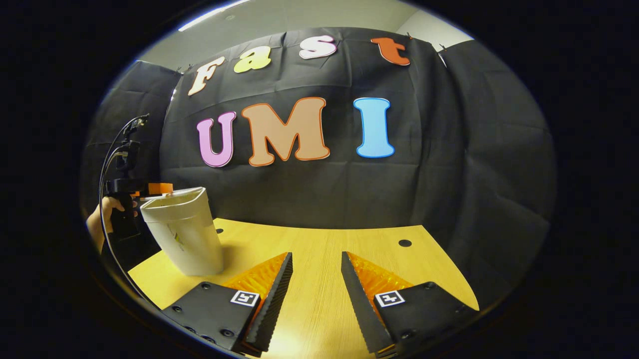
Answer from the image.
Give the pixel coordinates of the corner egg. I can't tell, because I don't see any corner egg.
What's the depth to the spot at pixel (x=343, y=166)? ~576mm.
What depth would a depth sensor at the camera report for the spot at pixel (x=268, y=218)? ~698mm.
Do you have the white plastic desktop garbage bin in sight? Yes.
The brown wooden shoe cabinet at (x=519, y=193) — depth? There isn't a brown wooden shoe cabinet in this view.
